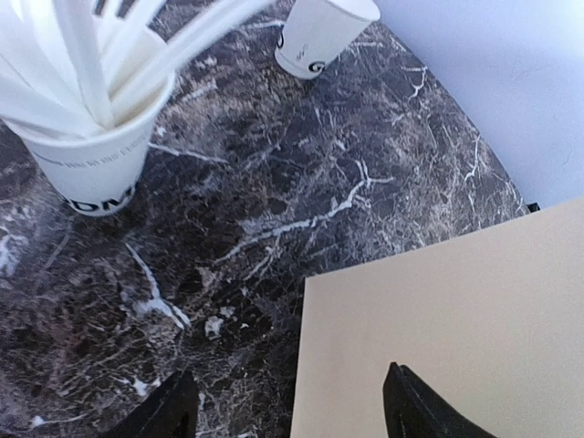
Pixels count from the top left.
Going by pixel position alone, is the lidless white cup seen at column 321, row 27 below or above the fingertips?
above

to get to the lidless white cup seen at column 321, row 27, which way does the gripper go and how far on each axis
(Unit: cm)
3.3 cm right, 15.2 cm up and 26.2 cm forward

